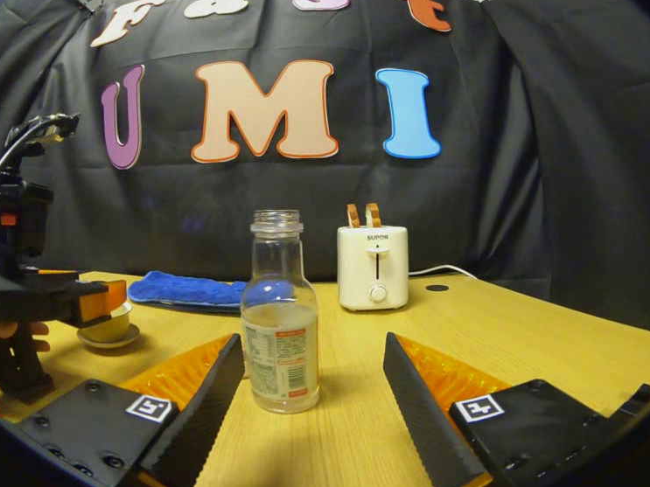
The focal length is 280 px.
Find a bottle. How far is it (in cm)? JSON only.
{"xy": [279, 325], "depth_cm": 19.6}
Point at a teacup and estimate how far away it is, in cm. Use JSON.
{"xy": [108, 327], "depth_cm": 26.2}
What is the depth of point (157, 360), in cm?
27.4
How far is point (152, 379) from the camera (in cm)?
8.5
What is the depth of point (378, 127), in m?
0.716
